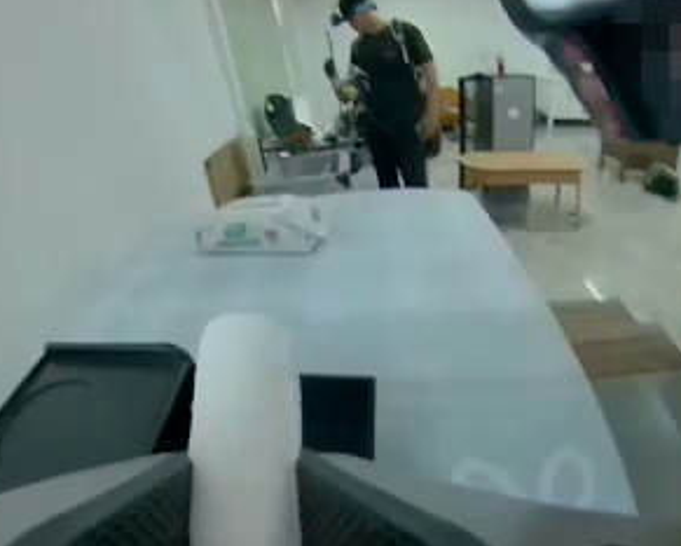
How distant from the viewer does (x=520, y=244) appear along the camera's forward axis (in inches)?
87.14

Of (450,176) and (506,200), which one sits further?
(450,176)

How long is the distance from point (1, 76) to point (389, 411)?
80.3cm

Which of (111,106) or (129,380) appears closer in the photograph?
(129,380)

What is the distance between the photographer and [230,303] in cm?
39.9

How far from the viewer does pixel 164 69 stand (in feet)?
3.442

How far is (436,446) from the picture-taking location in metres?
0.240

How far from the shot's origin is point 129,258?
534 millimetres

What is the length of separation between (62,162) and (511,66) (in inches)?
228.16

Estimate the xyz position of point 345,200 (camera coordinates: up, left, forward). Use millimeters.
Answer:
(130, -11, 641)

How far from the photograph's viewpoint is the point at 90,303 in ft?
1.371

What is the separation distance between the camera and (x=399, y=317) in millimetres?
361

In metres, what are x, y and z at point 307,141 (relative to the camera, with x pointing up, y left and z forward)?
(1.186, 0.258, 3.115)

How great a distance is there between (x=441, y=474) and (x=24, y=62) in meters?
0.901

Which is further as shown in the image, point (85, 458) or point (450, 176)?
point (450, 176)

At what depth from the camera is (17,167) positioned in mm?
454

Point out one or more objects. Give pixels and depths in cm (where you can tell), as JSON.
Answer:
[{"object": "black box", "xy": [64, 406], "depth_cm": 18.4}, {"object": "person", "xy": [389, 85]}]

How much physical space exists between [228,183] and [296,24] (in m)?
4.312
